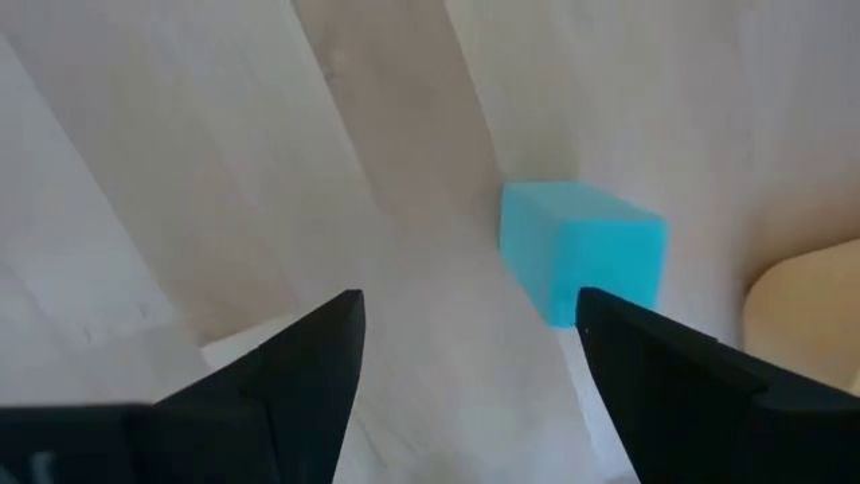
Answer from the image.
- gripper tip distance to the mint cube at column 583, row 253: 3.2 cm.
